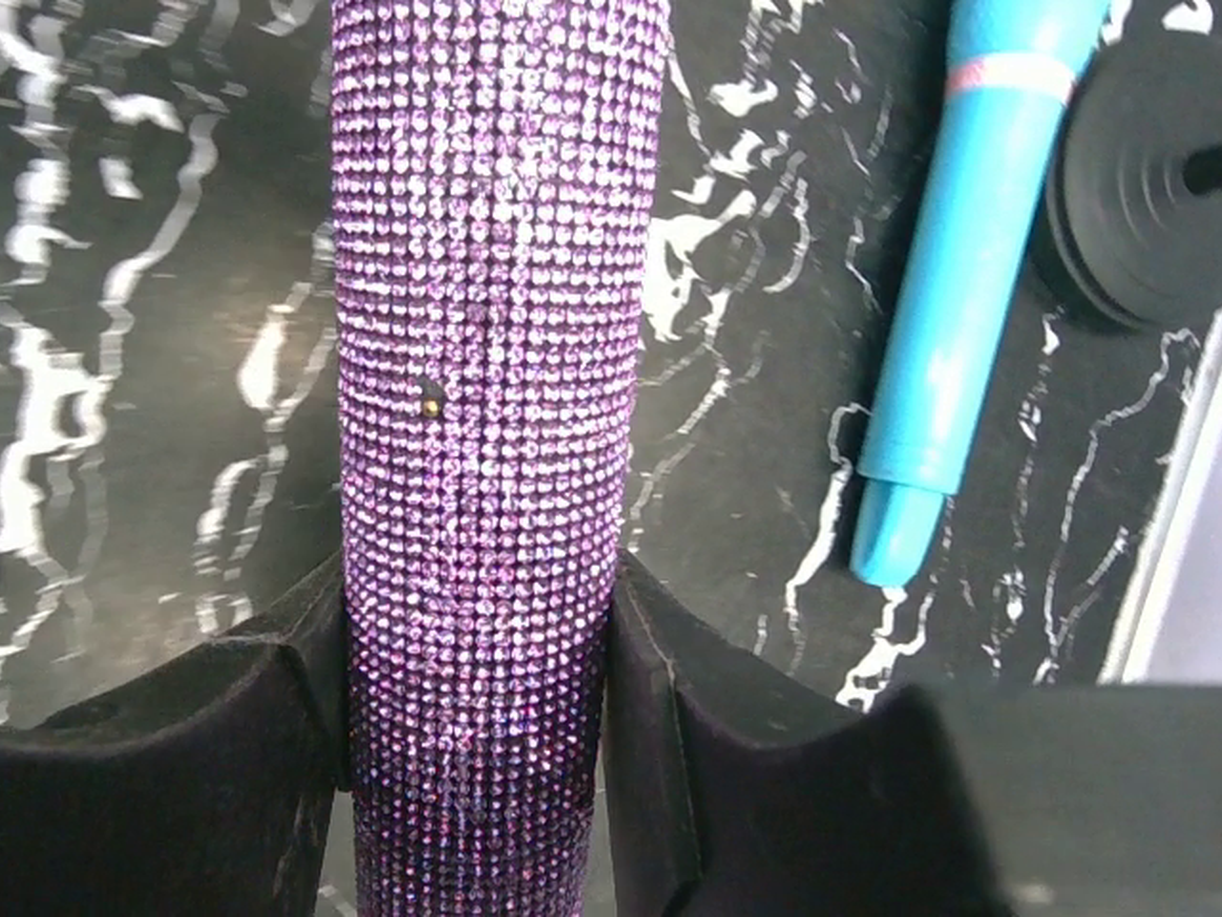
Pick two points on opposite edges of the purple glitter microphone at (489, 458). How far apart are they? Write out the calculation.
Physical span ≈ 3.6 cm
Endpoints: (342, 458), (627, 458)
Apparent span = 627 - 342 = 285 px
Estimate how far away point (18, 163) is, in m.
0.224
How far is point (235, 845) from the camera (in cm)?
7.1
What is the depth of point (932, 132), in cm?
29.5
